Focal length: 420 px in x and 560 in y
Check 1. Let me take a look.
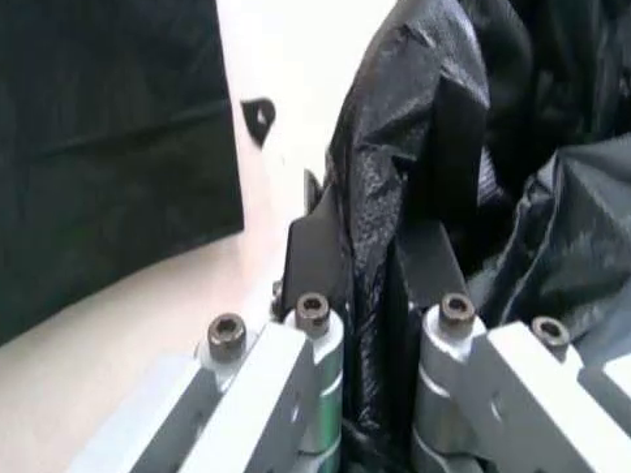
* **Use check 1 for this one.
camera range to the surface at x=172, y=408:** 73 mm.
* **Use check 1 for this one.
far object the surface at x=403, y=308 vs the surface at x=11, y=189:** The surface at x=11, y=189.
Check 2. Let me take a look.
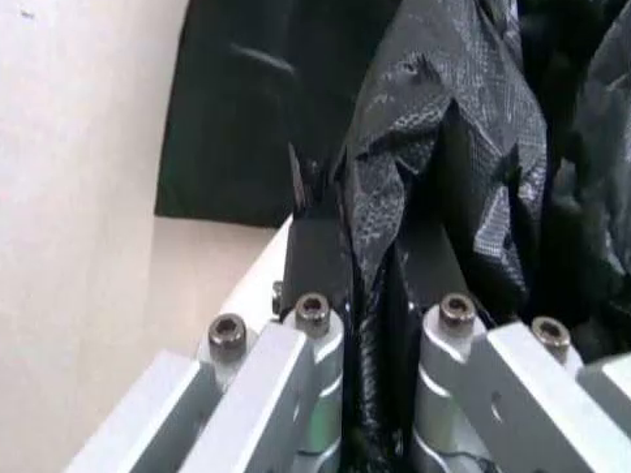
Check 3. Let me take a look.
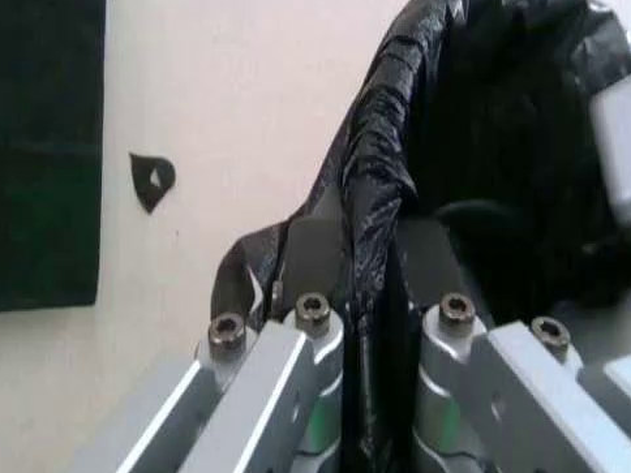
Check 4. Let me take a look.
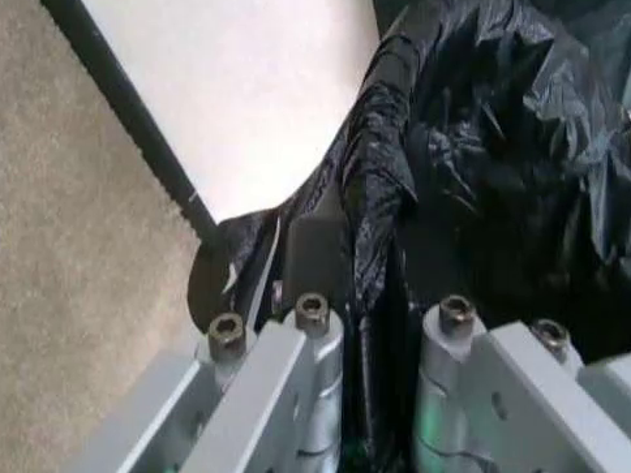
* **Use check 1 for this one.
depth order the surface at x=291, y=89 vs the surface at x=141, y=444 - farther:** The surface at x=291, y=89.
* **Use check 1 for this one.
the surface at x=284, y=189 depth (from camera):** 572 mm.
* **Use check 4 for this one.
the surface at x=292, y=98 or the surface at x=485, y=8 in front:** The surface at x=485, y=8.
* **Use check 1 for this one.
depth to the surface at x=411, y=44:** 119 mm.
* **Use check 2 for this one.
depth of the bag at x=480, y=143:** 110 mm.
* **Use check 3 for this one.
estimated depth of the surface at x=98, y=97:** 362 mm.
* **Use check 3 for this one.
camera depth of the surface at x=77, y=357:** 440 mm.
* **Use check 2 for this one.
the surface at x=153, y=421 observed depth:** 69 mm.
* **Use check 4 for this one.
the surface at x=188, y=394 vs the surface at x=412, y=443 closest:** The surface at x=188, y=394.
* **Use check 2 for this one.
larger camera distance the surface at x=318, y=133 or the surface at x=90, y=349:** The surface at x=90, y=349.
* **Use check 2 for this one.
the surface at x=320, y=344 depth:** 87 mm.
